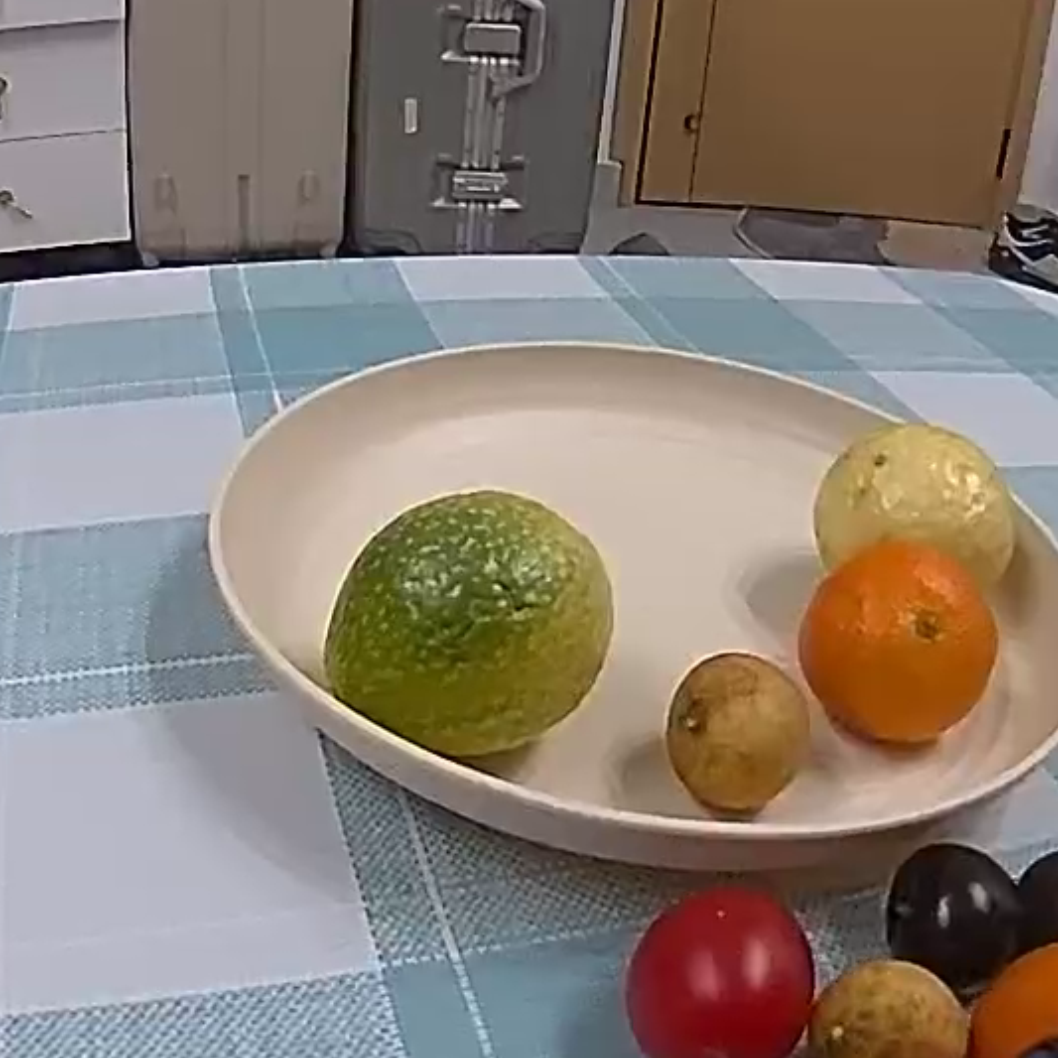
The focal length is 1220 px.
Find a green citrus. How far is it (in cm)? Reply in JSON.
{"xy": [469, 622], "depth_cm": 21.7}
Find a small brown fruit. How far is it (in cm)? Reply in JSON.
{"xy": [737, 731], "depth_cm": 22.4}
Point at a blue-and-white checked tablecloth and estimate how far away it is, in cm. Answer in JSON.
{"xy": [128, 826], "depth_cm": 22.9}
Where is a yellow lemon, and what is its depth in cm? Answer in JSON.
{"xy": [916, 503], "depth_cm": 27.0}
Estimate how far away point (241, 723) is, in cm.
25.7
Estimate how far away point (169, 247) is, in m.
1.583
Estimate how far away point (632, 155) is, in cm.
215.6
